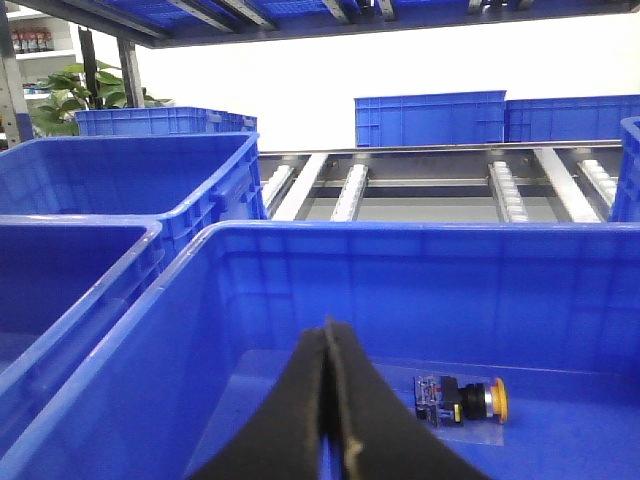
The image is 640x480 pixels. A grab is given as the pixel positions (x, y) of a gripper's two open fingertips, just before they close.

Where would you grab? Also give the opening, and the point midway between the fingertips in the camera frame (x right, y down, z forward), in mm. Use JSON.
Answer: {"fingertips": [[409, 400], [510, 411]], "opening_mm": 90, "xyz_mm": [132, 165, 462]}

